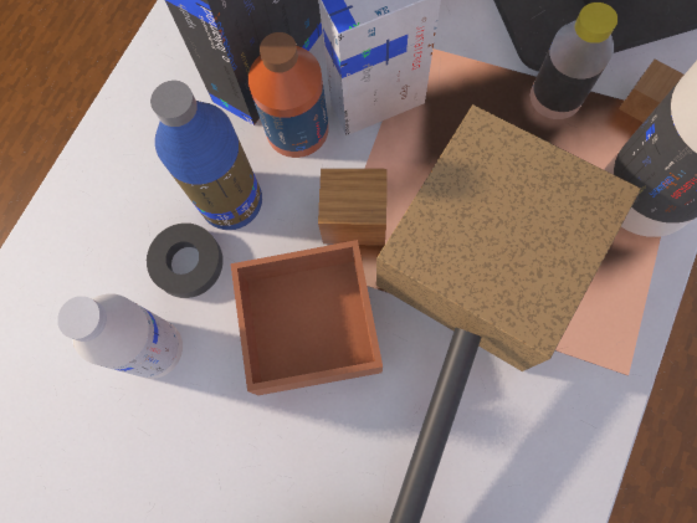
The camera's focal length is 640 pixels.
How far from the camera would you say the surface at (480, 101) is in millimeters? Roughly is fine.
649
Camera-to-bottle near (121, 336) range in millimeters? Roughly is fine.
469
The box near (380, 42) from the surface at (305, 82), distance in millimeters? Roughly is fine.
72
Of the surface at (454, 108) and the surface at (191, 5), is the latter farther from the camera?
no
